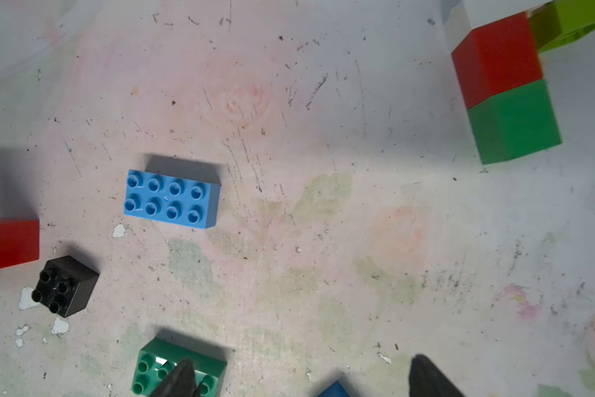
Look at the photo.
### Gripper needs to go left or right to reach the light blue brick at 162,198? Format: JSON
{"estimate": "left"}

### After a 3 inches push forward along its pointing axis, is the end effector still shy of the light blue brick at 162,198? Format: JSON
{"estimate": true}

